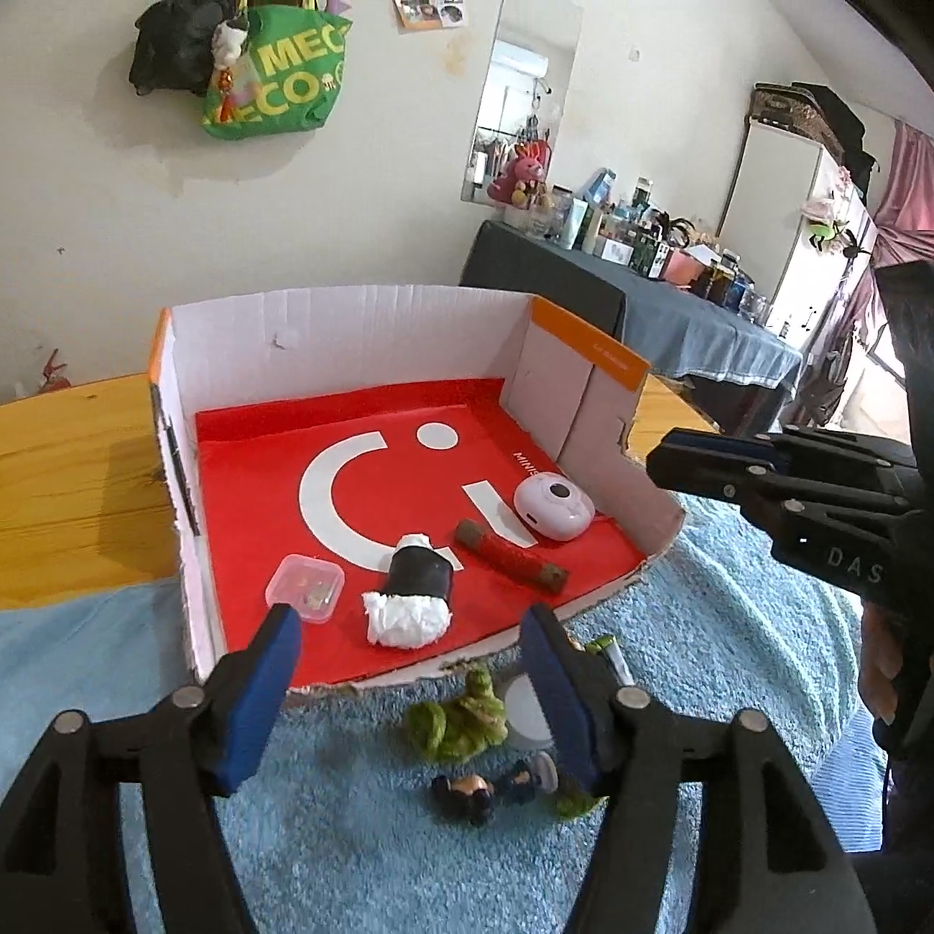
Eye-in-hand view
The breadth of the round white gadget is about 0.053 m.
Of the cardboard box and the small dark-haired figurine, the one with the larger depth is the cardboard box.
Of the green fuzzy toy and the blue towel, the more remote from the camera is the blue towel.
